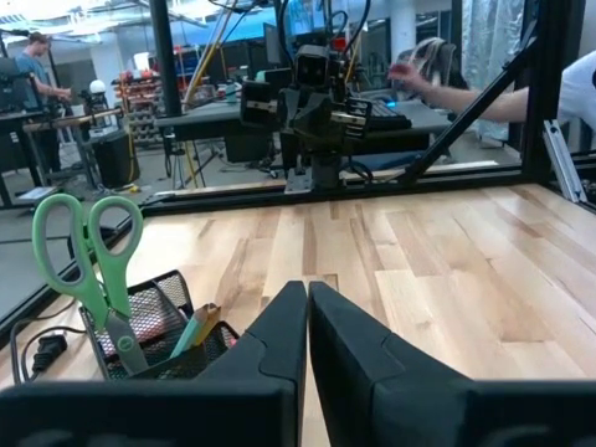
1. For this image, is the camera closer to the point at column 515, row 181 or not, when compared with the point at column 251, row 371?
no
2. For the point at column 452, row 313 and the point at column 97, row 70, which is farther from the camera?
the point at column 97, row 70
3. Give me the depth of the point at column 45, row 124.
roughly 126.8 inches
4. Along the viewing direction, how far away is the point at column 561, row 339?
roughly 12.5 inches
5. what is distance of the point at column 32, row 106 to the camera
roughly 128.1 inches
6. Please give distance of the point at column 452, row 313 from the point at column 97, row 70.
roughly 163.3 inches
